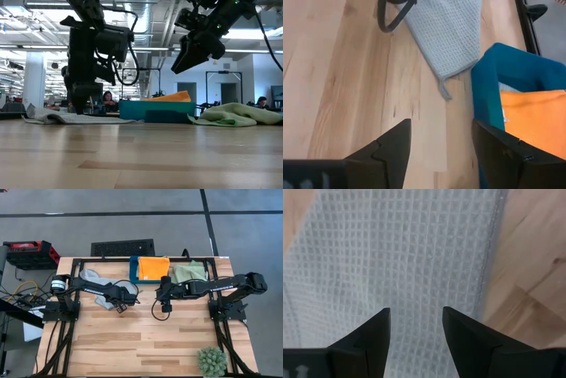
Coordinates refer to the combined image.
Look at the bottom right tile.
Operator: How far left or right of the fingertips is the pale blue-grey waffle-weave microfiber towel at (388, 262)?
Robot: 2 cm to the left
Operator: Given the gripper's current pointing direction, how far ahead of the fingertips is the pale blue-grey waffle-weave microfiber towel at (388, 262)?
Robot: 4 cm
